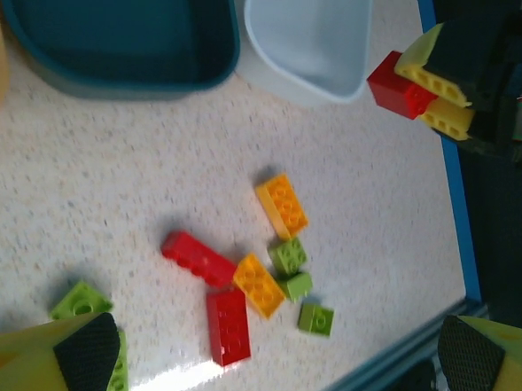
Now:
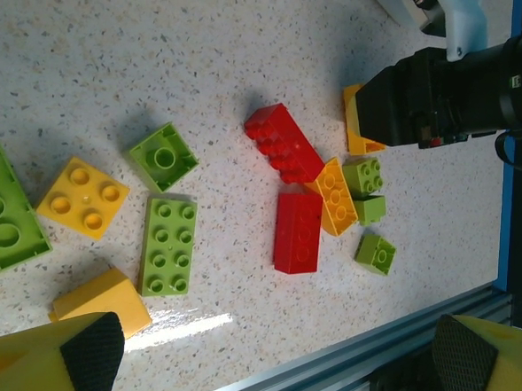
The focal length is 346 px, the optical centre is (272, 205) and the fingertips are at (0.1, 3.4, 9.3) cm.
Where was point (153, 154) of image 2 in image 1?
[72, 312]
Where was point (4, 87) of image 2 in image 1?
out of view
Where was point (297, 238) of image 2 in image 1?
[225, 333]
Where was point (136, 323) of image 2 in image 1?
out of view
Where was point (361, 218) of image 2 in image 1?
[288, 296]
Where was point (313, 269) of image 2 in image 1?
[247, 355]
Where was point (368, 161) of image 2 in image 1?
[288, 242]
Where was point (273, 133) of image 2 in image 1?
[181, 255]
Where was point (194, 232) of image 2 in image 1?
[126, 357]
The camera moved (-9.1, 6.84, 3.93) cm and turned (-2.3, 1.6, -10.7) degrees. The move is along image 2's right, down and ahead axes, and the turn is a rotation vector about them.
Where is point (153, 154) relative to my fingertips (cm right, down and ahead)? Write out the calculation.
In image 1: (72, 312)
Lens distortion: small
With the camera's turn undone = (72, 312) rotated by (2.3, -1.6, 10.7) degrees = (46, 259)
Parallax in x = 46 - 153 = -107 px
Pixels from centre = 46 - 272 = -226 px
Depth = (focal length * move right - pixels from centre * move ahead) / parallax = (346 * (-9.1) - (-226) * 3.93) / (-107) = (-3148.6 - (-888.18)) / (-107) = -2260.42 / (-107) = 21.1 cm
Right of the camera = (x - centre x) * depth / focal length = (153 - 272) * 21.1 / 346 = -7.3 cm
Down from the camera = (y - centre y) * depth / focal length = (154 - 205) * 21.1 / 346 = -3.1 cm
From the fingertips = (right, down, depth) - fingertips = (-7.3, -3.1, 21.1) - (0.1, 3.4, 9.3) = (-7.4, -6.5, 11.8) cm
Would the fingertips close on that exact spot? no
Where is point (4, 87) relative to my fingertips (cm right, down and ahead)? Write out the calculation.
In image 1: out of view, so can't triangulate
Estimated depth ≈ 17.8 cm
Right of the camera ≈ -14.0 cm
Down from the camera ≈ -6.1 cm
From the fingertips = (right, down, depth) - fingertips = (-14.0, -6.1, 17.8) - (0.1, 3.4, 9.3) = (-14.1, -9.5, 8.5) cm
Would the fingertips close on that exact spot? no
